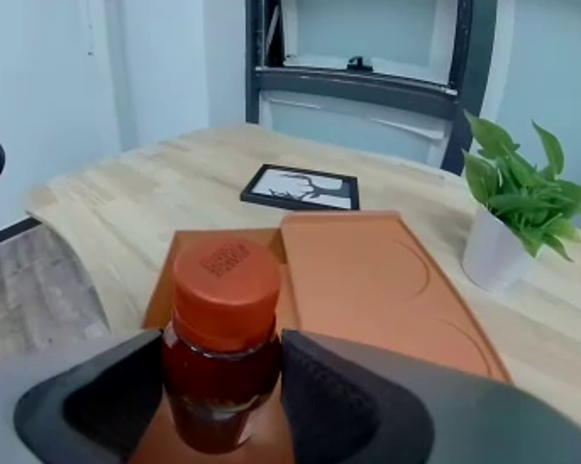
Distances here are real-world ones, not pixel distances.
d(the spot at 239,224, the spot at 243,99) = 38.8 inches
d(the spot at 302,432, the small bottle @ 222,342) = 2.2 inches
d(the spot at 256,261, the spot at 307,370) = 1.7 inches
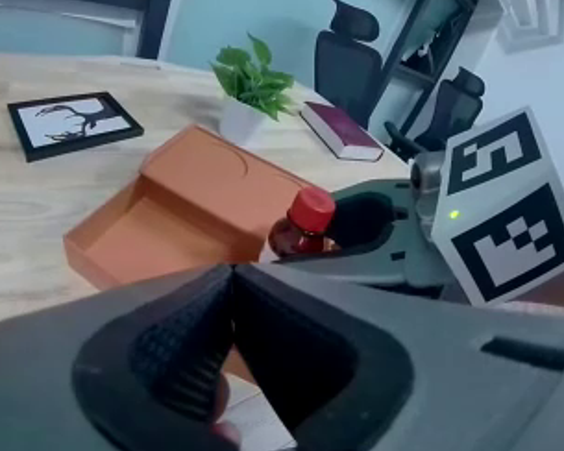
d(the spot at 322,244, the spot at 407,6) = 82.2 inches
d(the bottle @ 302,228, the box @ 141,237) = 8.3 inches
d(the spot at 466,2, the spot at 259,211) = 108.9 inches
